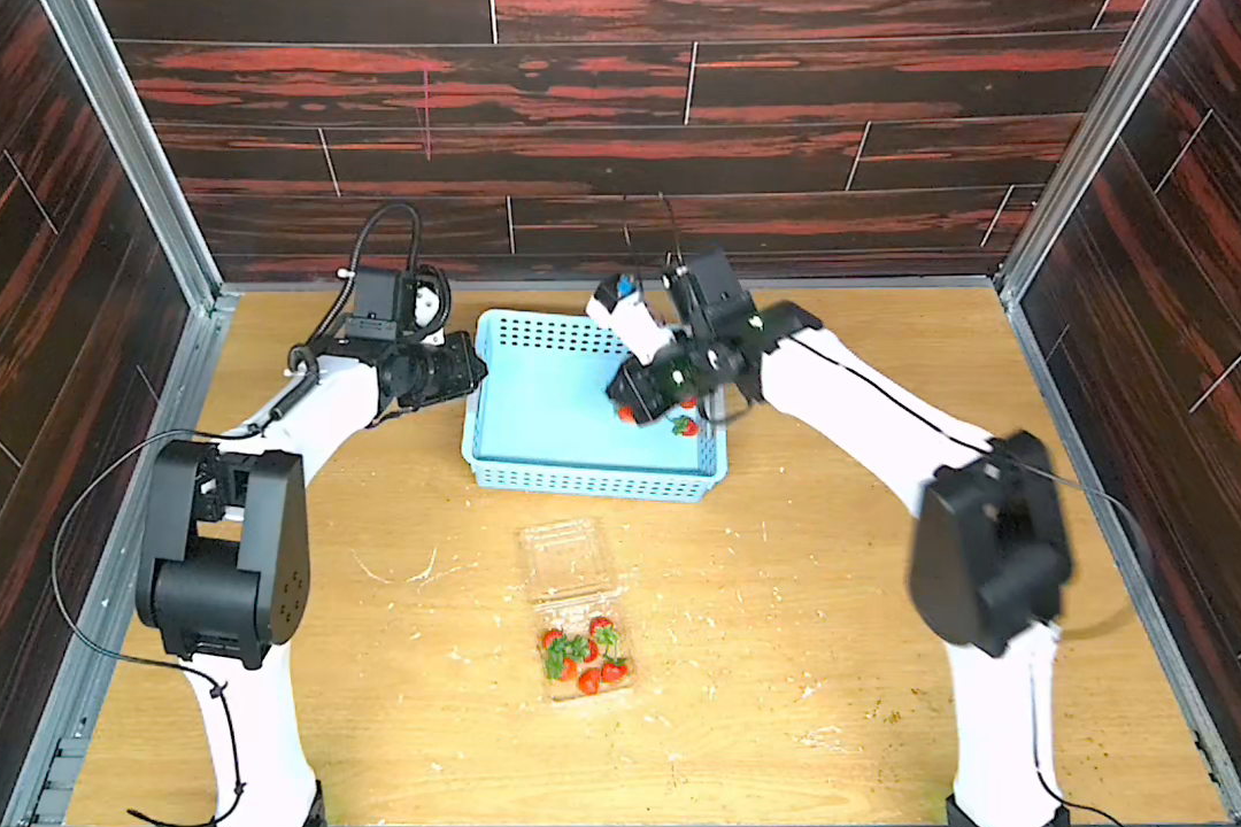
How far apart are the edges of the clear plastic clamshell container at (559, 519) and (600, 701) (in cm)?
20.5
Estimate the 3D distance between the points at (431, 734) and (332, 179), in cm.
69.1
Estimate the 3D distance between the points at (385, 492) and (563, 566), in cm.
23.7
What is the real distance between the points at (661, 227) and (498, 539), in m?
0.487
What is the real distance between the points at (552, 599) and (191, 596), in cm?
45.8
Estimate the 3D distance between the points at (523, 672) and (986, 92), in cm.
86.0
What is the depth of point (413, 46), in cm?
95.8
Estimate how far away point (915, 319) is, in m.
1.181
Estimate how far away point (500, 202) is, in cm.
113.3
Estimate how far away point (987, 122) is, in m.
1.048
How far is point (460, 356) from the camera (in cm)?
88.9
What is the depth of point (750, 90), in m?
0.989
